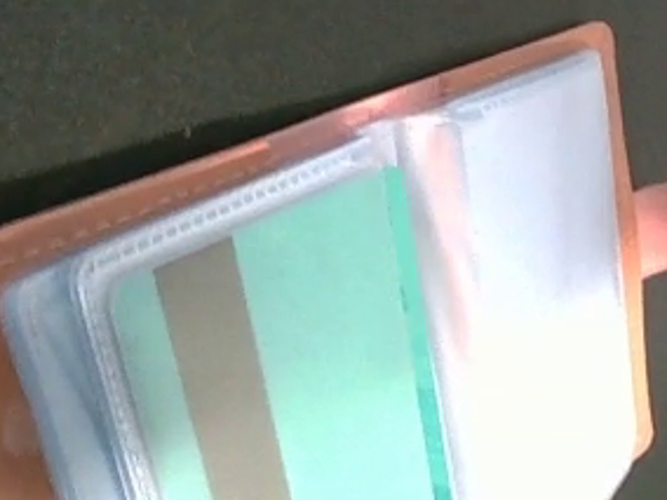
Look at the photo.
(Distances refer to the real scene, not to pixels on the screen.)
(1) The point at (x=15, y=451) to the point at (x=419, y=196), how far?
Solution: About 0.073 meters
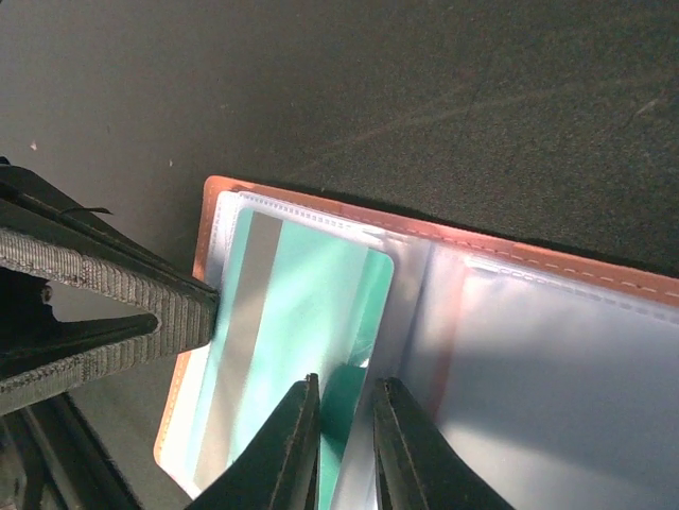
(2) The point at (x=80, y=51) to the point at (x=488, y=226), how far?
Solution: About 0.233 meters
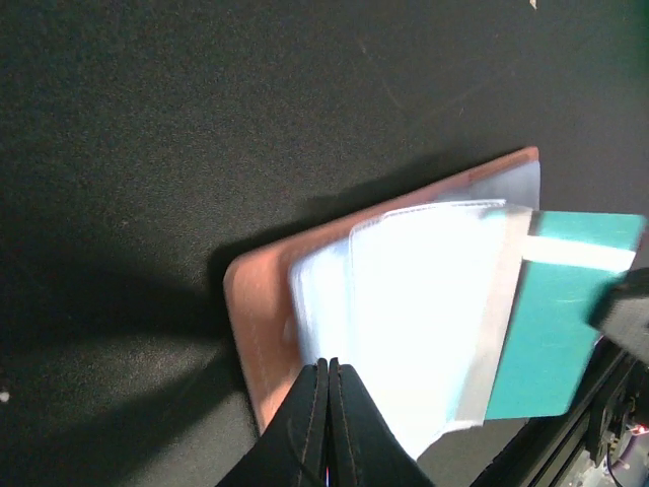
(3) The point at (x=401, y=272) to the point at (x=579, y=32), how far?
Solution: About 0.175 meters
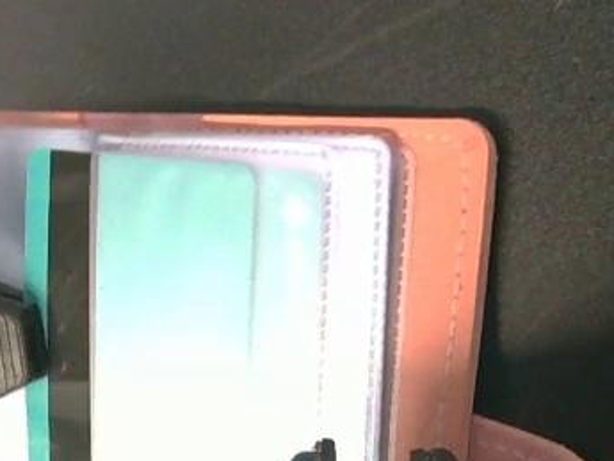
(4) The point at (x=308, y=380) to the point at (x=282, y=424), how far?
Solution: About 0.010 meters
